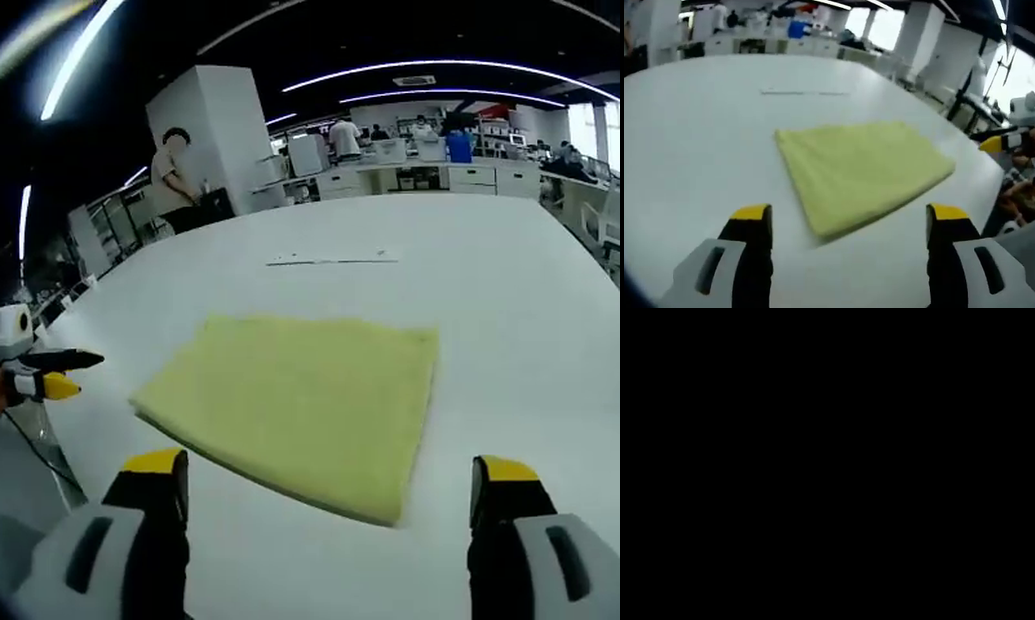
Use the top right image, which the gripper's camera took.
Depth reading at the folded yellow cloth near (857, 171)?
A. 0.28 m
B. 0.41 m
A.
I need to know which is nearer the camera, the spot at pixel (957, 55) or the spot at pixel (900, 221).
A. the spot at pixel (957, 55)
B. the spot at pixel (900, 221)
B.
Ranking the spot at pixel (877, 81) and the spot at pixel (745, 16) by distance from the camera, which comes out farther?
A. the spot at pixel (745, 16)
B. the spot at pixel (877, 81)
A.
distance from camera to the spot at pixel (952, 95)?
A. 1.67 m
B. 3.05 m
A.
Could you check which is nearer to the camera, the spot at pixel (812, 9) or the spot at pixel (777, 263)?
A. the spot at pixel (812, 9)
B. the spot at pixel (777, 263)
B.
need distance the folded yellow cloth near (857, 171) to the spot at pixel (777, 263)
A. 0.31 m
B. 0.12 m
C. 0.19 m
D. 0.07 m
C.
